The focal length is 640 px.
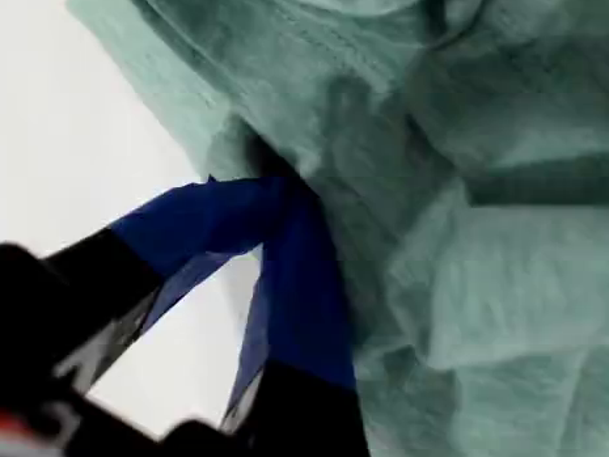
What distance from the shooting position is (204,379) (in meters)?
0.204

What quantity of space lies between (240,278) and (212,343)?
0.085 ft

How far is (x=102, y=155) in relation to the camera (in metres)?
0.206

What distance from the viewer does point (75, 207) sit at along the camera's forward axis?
21.8cm

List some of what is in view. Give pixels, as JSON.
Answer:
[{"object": "crumpled pale mint-green cloth t-shirt", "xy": [489, 166]}]

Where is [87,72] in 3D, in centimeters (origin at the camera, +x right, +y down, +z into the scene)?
(-6.9, -5.0, 20.2)

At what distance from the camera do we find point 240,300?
190 millimetres

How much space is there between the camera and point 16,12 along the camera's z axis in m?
0.212

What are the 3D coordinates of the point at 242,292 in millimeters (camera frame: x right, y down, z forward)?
(-18, 19, 189)

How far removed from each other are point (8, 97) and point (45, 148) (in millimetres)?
24

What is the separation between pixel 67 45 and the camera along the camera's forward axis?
0.204m

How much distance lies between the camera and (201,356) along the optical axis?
20.3 centimetres

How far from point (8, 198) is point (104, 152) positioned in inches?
2.20

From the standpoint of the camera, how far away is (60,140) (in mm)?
215

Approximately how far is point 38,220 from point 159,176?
0.063 metres
